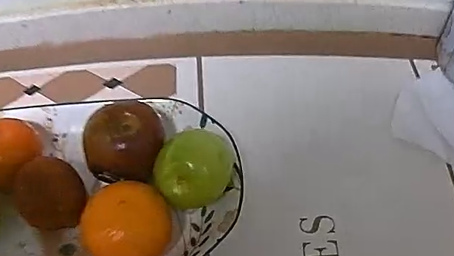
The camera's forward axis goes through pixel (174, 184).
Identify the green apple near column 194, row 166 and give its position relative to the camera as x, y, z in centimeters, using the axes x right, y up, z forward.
[1.5, 1.6, 30.7]
